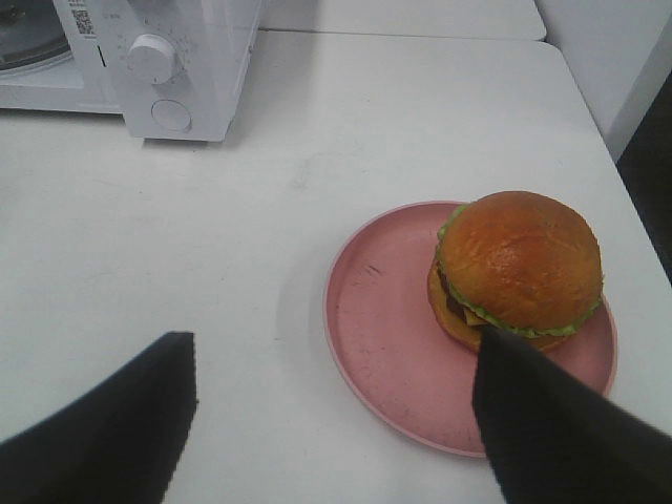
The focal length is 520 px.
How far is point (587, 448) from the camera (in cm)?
7.4
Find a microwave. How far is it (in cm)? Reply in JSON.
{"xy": [162, 63], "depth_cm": 43.8}
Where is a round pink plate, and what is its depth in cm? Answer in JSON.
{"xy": [397, 361], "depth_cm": 38.0}
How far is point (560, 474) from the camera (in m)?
0.083
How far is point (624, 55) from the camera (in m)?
0.534
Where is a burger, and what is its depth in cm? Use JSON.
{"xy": [517, 267], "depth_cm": 31.9}
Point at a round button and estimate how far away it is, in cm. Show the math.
Position in the image: (171, 114)
Edge pixels: (152, 116), (190, 116)
Apparent span = 190 − 152 = 38 px
Real span ≈ 3.6 cm
Distance = focal length × real span / apparent span = 520 × 3.6 / 38 = 49.3 cm
